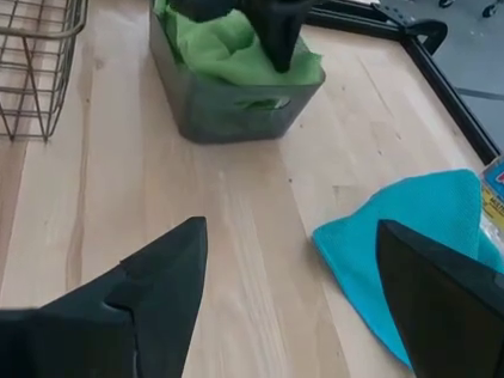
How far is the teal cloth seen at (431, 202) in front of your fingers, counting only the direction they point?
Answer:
207 mm
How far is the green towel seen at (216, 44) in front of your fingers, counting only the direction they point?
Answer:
239 mm
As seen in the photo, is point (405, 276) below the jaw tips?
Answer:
Yes
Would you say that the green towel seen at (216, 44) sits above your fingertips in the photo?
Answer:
Yes
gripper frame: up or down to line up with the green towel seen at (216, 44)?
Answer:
Up
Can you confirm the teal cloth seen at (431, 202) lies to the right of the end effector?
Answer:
Yes
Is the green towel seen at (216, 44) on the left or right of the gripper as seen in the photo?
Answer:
Left
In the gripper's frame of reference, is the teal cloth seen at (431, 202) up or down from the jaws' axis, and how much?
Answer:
Down: 93 mm
